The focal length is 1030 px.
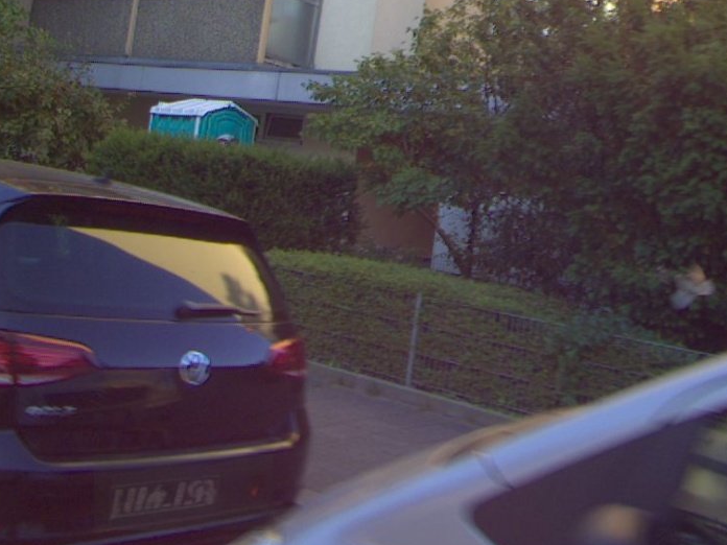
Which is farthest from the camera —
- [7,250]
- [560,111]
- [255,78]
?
[255,78]

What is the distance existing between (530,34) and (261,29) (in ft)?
27.4

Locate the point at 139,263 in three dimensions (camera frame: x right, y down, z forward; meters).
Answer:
(-0.74, -0.04, 3.56)

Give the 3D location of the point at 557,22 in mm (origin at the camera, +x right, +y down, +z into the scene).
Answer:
(1544, -1914, 7963)

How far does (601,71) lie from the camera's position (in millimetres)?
7111

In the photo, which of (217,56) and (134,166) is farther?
(217,56)

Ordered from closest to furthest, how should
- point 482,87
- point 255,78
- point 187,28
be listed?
point 482,87 → point 255,78 → point 187,28

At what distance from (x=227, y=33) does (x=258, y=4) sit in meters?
0.78

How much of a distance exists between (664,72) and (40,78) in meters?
8.29

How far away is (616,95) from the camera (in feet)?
22.6

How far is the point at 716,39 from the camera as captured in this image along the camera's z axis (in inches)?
264

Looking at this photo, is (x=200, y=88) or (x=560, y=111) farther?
(x=200, y=88)

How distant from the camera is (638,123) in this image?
21.9 feet

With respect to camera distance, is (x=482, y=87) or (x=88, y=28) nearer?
(x=482, y=87)

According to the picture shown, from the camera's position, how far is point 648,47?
262 inches

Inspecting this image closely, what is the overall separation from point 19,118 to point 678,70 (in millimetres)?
8214

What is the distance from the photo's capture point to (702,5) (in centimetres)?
703

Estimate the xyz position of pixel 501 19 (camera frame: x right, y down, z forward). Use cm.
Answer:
(125, -220, 906)

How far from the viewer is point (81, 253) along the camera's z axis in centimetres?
344

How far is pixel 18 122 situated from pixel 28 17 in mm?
5398

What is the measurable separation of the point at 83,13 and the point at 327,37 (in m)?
4.92

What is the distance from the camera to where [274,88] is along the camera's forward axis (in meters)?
15.1

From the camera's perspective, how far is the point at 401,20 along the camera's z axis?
52.9ft
